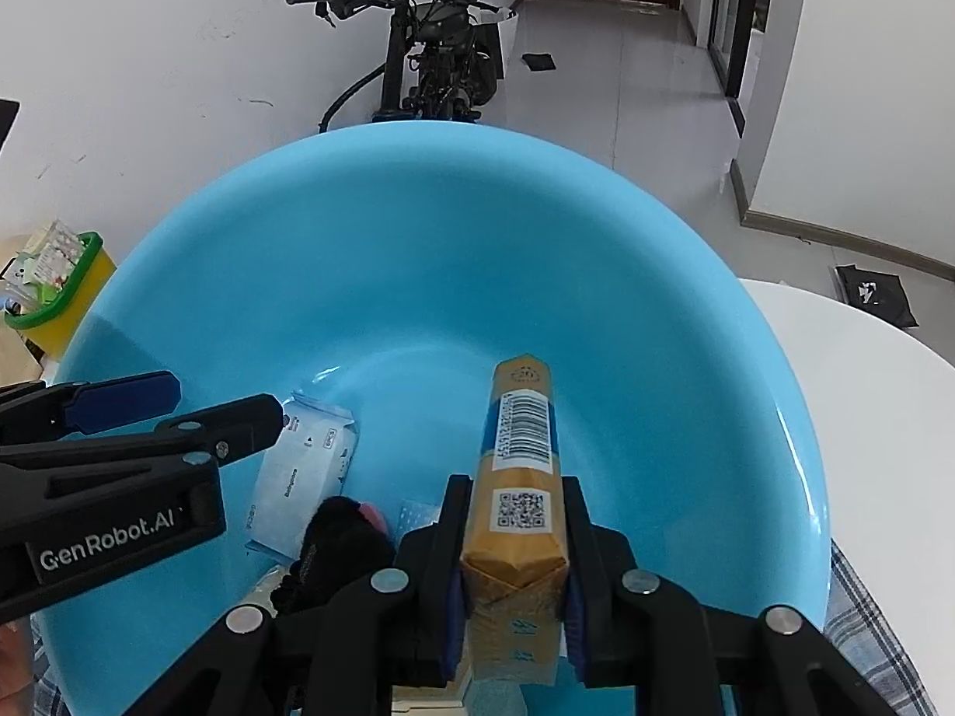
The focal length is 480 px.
the carton located at (515, 553) width across: 19 millimetres
the carton located at (515, 553) depth estimate: 82 millimetres
